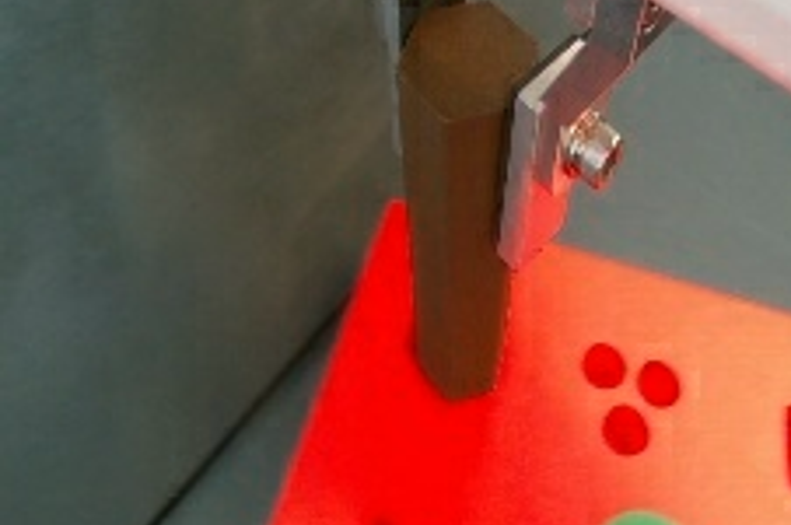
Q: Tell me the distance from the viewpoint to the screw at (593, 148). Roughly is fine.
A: I'd estimate 4 inches.
